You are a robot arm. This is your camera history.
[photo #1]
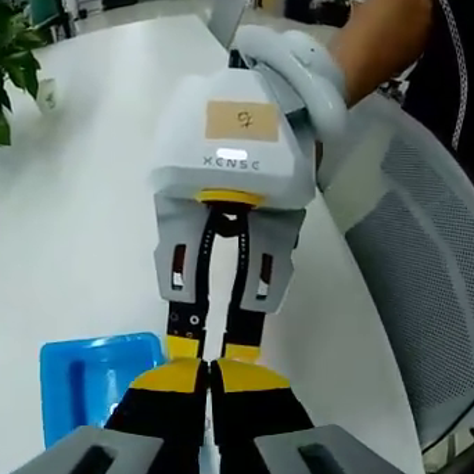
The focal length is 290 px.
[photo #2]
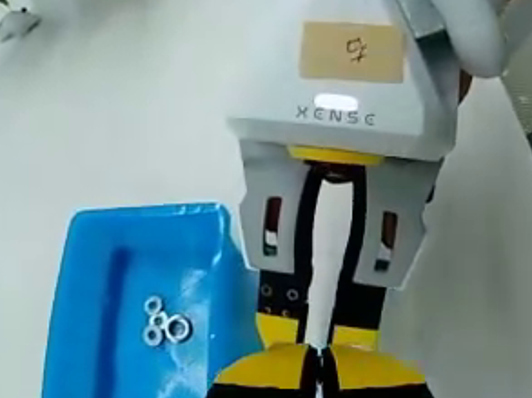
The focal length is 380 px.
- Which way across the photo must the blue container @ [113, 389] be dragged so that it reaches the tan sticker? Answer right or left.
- right
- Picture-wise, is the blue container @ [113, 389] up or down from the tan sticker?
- down
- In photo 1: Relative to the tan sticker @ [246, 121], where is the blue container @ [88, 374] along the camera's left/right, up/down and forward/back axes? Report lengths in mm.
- left by 141 millimetres, down by 195 millimetres, forward by 166 millimetres
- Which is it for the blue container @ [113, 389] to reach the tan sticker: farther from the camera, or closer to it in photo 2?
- closer
